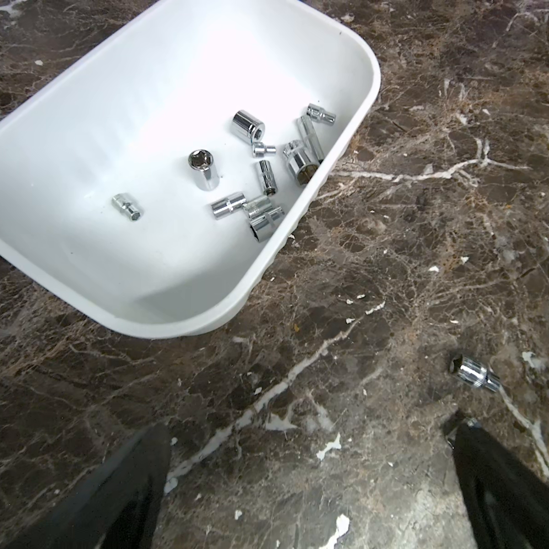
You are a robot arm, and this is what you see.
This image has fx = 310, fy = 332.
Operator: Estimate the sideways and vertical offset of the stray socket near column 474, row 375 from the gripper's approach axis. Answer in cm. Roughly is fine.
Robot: Go 11cm to the right and 7cm down.
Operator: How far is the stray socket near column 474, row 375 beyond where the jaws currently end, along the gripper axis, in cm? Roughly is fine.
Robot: Close to 9cm.
